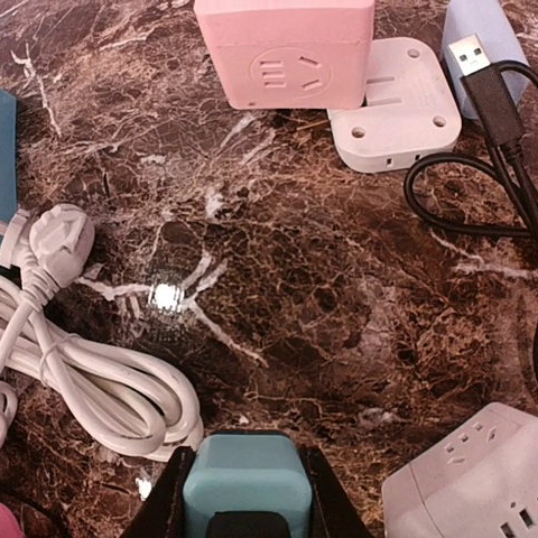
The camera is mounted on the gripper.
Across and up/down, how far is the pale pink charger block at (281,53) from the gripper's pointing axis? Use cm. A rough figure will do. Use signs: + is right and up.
[1, 10]

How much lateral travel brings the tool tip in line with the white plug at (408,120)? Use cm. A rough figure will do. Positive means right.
7

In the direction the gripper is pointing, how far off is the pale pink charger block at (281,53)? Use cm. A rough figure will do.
8

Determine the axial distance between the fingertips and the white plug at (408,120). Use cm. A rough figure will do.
9

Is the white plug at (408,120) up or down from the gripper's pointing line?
up

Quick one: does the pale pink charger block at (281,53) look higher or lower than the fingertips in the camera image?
higher

